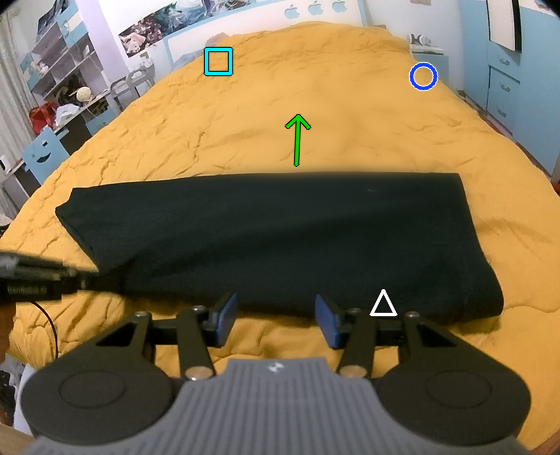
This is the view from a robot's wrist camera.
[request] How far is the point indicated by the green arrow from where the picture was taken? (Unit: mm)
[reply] approx. 506 mm
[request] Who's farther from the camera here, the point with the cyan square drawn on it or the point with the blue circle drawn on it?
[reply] the point with the cyan square drawn on it
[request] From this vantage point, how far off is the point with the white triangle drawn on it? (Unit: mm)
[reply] approx. 151 mm
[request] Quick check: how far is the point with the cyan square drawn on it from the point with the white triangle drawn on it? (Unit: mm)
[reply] approx. 1542 mm
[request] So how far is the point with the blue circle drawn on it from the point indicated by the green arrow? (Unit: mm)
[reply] approx. 558 mm
